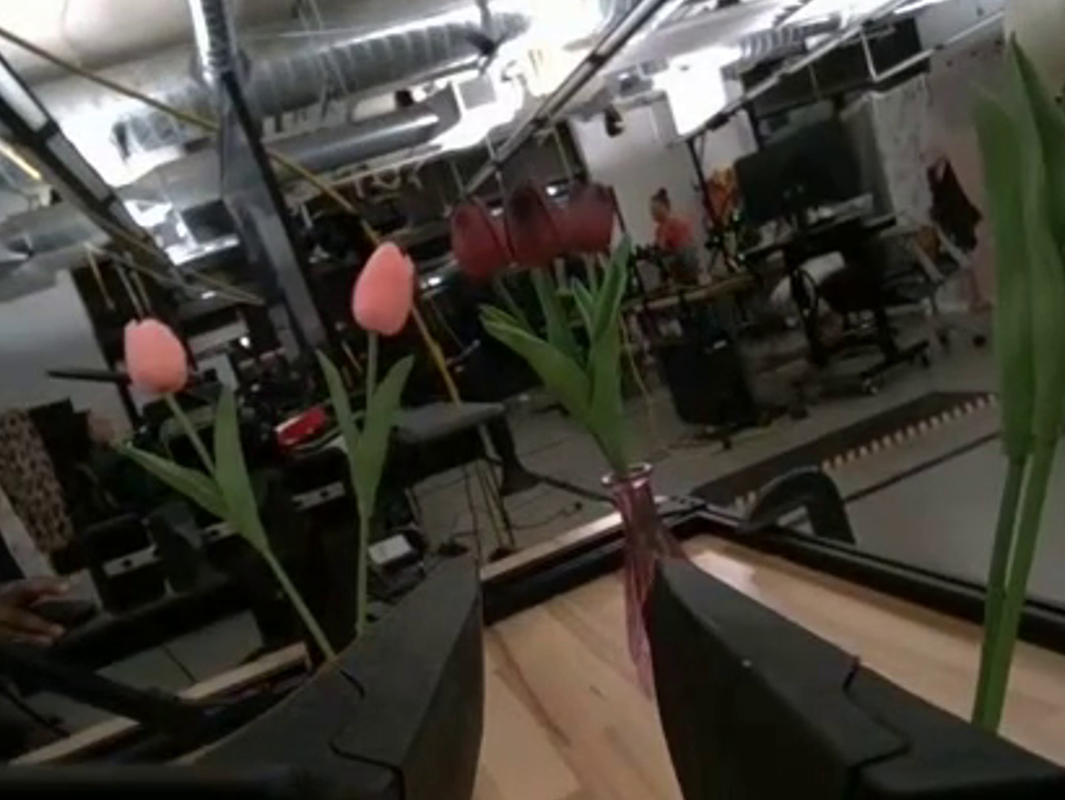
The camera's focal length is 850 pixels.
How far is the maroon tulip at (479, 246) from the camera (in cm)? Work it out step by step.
Physical size ≈ 4.5 cm
Edge pixels: (467, 204), (489, 279)
Size in pixels = √((489 − 467)² + (279 − 204)²) = 78 px
Distance = focal length × physical size ÷ size in pixels = 850 × 4.5 ÷ 78 = 49.0 cm
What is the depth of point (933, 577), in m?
0.537
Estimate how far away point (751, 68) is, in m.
5.235
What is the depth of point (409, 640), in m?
0.079
